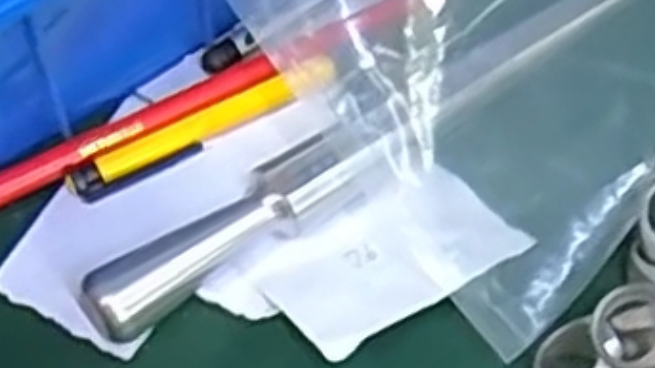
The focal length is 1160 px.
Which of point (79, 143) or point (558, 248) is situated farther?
point (79, 143)

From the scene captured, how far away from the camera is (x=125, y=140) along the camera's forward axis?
352 mm

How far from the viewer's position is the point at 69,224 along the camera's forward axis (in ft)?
1.135

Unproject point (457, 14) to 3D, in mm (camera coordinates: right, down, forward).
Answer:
(41, -53, 360)

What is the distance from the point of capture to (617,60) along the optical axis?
366mm

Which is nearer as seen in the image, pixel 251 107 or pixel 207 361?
pixel 207 361

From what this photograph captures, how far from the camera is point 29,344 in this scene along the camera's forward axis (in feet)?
1.088

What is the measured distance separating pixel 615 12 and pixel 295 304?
14.7cm

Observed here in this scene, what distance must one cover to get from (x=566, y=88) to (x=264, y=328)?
121mm

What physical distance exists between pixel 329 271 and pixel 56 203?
0.278 feet

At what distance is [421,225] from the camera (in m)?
0.336

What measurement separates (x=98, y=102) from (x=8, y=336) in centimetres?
7.7

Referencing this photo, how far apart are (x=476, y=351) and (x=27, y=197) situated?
0.139 meters

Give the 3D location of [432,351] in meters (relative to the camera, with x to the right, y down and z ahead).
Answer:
(0.030, 0.048, 0.330)

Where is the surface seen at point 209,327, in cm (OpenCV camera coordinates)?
(-3.4, 4.1, 33.3)

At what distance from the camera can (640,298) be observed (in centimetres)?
31.3

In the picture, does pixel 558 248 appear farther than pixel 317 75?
No

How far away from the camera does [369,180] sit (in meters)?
0.345

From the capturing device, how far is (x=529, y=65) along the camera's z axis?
0.365 meters

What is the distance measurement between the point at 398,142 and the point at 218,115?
0.191ft

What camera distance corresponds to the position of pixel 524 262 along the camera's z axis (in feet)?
1.068
